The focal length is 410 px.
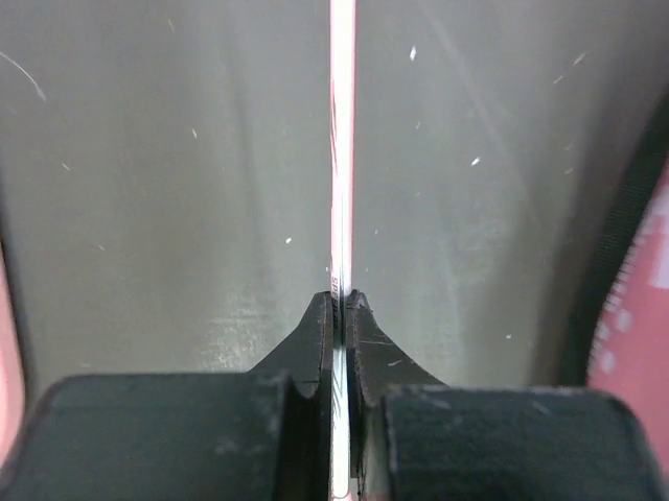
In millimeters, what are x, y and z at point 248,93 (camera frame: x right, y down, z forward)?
(-67, -115, 297)

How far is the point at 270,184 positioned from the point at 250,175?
0.02 meters

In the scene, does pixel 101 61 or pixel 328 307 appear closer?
pixel 328 307

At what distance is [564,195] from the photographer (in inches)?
11.01

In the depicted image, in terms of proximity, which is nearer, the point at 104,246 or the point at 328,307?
the point at 328,307

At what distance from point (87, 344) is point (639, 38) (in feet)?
1.48

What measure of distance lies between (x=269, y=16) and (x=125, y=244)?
7.85 inches

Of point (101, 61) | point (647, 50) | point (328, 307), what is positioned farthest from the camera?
point (101, 61)

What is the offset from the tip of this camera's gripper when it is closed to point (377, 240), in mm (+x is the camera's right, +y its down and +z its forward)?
(26, -27, 141)

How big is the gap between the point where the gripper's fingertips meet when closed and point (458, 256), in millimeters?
160

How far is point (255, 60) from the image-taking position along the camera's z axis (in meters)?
0.30

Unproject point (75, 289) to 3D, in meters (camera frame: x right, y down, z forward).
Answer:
(-0.201, 0.029, 0.308)

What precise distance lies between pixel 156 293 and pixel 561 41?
0.34 metres

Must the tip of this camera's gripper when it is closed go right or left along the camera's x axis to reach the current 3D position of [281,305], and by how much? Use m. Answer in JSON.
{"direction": "left", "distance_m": 0.043}

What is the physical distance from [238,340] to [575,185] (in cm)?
26.2

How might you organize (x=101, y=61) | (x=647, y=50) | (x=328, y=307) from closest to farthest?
1. (x=328, y=307)
2. (x=647, y=50)
3. (x=101, y=61)

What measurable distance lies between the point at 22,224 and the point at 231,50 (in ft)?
0.69

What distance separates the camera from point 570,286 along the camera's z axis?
280 millimetres

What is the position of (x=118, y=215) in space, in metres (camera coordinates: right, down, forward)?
(-0.166, -0.027, 0.305)

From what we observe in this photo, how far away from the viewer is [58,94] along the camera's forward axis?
1.011ft

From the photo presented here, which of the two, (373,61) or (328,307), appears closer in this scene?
(328,307)

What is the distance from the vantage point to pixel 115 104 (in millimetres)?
305

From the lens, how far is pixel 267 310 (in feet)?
0.97

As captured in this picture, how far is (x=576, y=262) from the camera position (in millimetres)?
279

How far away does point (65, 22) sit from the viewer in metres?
0.31

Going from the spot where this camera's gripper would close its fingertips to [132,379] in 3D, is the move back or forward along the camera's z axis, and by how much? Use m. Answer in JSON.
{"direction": "back", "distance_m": 0.115}

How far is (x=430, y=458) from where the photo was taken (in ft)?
0.10
